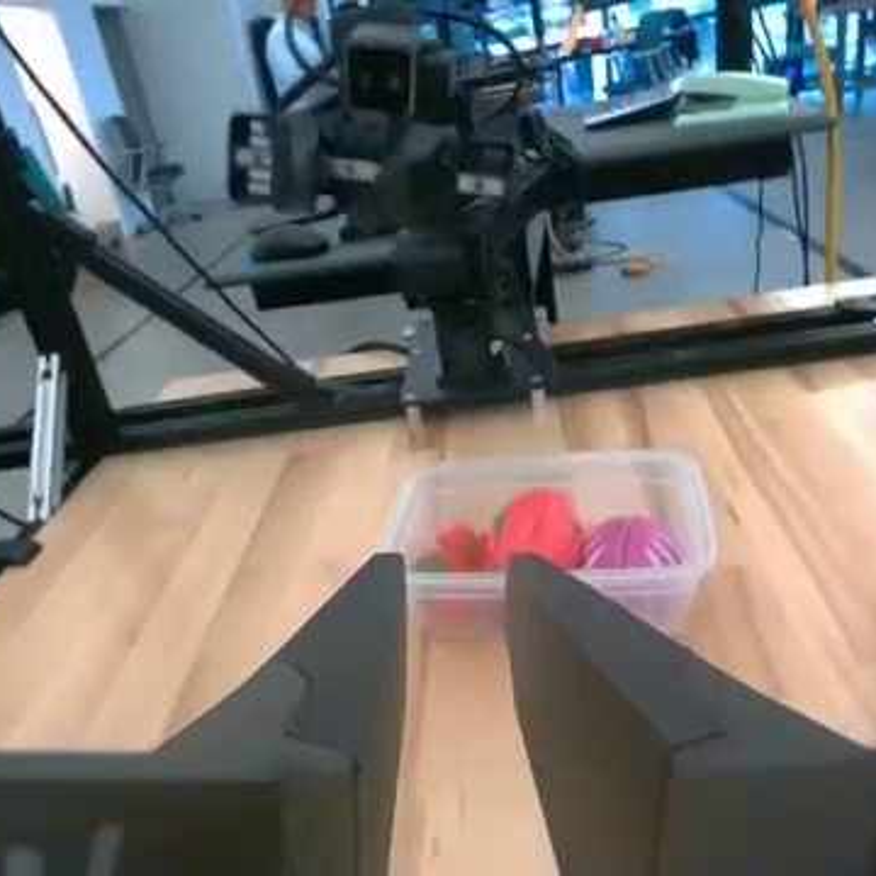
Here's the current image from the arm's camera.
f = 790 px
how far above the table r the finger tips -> approx. 229 mm
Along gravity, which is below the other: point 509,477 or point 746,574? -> point 746,574
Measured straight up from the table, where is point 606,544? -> approx. 43 mm
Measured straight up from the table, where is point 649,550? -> approx. 40 mm
